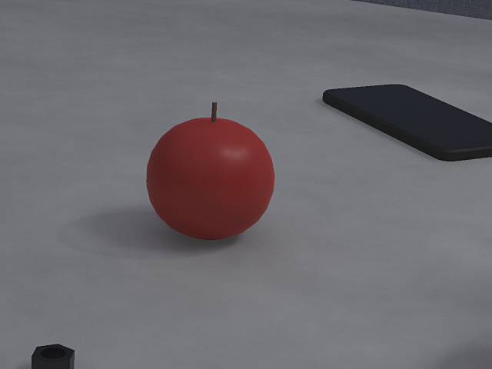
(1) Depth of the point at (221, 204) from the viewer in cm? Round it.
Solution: 69 cm.
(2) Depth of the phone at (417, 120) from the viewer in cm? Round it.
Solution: 94 cm.
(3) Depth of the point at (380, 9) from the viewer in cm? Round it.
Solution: 134 cm.
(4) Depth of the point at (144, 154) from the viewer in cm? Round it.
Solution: 86 cm.
